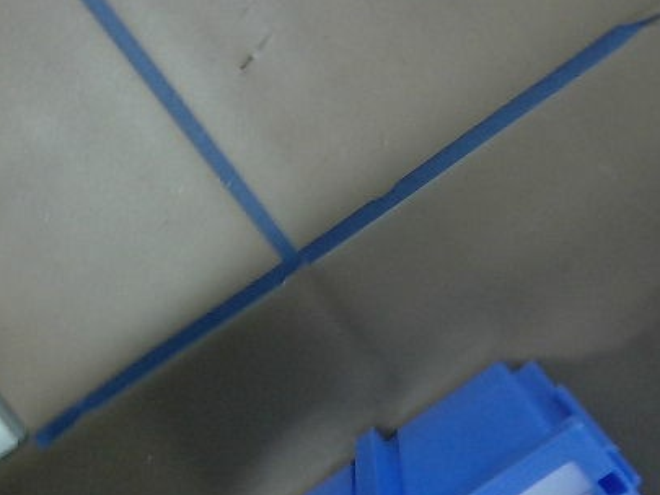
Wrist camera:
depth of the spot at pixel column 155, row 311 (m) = 0.406
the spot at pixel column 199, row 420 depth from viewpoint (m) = 0.415
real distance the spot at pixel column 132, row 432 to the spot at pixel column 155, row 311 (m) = 0.072
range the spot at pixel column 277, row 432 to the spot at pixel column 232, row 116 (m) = 0.173
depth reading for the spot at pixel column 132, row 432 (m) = 0.418
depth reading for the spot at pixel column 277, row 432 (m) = 0.414
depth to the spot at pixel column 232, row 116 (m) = 0.389
